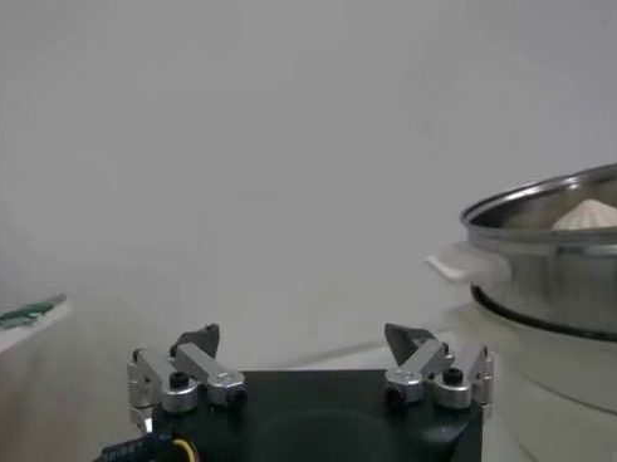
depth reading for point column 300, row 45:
24.3 inches
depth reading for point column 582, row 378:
11.5 inches
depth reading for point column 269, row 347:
27.0 inches
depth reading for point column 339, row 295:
26.6 inches
